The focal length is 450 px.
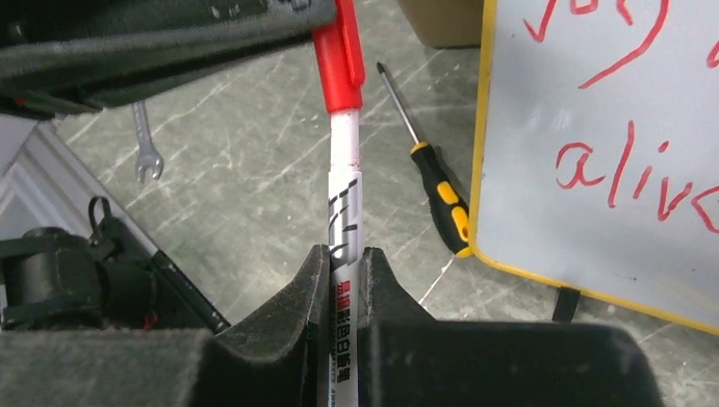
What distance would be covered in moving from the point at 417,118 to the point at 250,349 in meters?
0.363

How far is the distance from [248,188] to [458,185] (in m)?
0.213

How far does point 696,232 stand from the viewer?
244 mm

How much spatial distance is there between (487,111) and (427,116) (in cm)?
15.5

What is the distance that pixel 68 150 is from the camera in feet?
1.869

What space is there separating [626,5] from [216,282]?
1.335 ft

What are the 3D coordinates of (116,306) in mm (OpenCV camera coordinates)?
(-225, 95, 421)

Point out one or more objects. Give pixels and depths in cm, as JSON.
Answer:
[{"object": "black-and-yellow screwdriver", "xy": [439, 188], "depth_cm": 36.6}, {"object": "marker", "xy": [343, 194], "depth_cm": 13.1}]

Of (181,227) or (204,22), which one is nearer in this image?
(204,22)

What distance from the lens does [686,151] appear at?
0.218m

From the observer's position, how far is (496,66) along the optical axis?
235 millimetres

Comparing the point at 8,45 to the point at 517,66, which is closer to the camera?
the point at 8,45

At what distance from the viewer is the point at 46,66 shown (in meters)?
0.101

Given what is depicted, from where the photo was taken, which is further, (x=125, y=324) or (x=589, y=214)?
(x=125, y=324)

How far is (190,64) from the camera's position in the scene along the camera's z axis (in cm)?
13.2

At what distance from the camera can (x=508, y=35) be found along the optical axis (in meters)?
0.222

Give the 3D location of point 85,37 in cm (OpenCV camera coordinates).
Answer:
(-6.4, -3.9, 10.6)

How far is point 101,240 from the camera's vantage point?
0.502 meters
